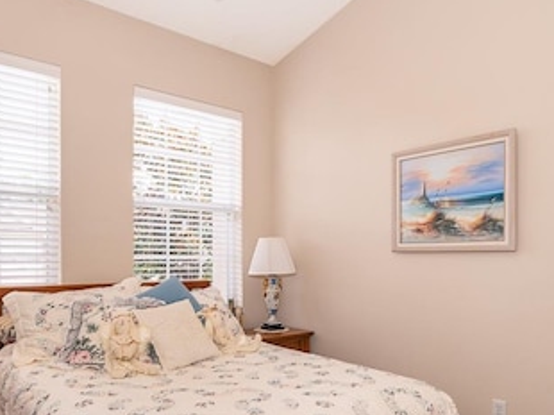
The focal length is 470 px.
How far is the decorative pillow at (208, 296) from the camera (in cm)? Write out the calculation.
Edges: (191, 290), (228, 305)
True size ≈ 25.2 cm
Apparent size = √((228 - 191)² + (305 - 290)²) = 40 px
Depth = focal length × true size / apparent size = 470 × 25.2 / 40 = 296.1 cm
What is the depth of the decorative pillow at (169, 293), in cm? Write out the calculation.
Edges: (138, 295), (201, 307)
True size ≈ 36.0 cm
Apparent size = √((201 - 138)² + (307 - 295)²) = 64 px
Depth = focal length × true size / apparent size = 470 × 36.0 / 64 = 264.4 cm
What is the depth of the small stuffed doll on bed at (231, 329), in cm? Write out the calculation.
Edges: (204, 307), (255, 351)
True size ≈ 37.4 cm
Apparent size = √((255 - 204)² + (351 - 307)²) = 67 px
Depth = focal length × true size / apparent size = 470 × 37.4 / 67 = 262.4 cm
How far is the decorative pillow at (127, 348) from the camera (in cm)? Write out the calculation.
Edges: (131, 310), (131, 376)
True size ≈ 29.6 cm
Apparent size = 376 - 310 = 66 px
Depth = focal length × true size / apparent size = 470 × 29.6 / 66 = 210.8 cm
